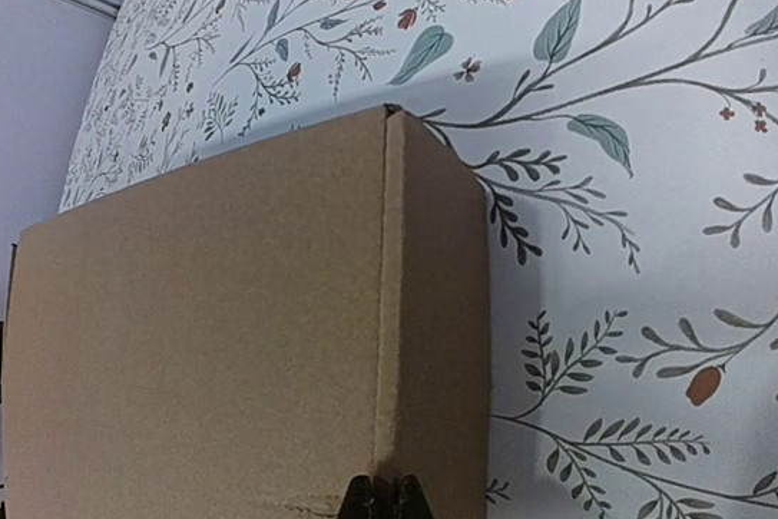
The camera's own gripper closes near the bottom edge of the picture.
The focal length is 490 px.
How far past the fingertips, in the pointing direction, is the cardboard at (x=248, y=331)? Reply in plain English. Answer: About 3.6 cm along the axis.
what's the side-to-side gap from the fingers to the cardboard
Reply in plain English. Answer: I'd say 3.4 cm left.
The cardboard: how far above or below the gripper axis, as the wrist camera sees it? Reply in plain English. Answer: That's 1.7 cm up, gripper frame.
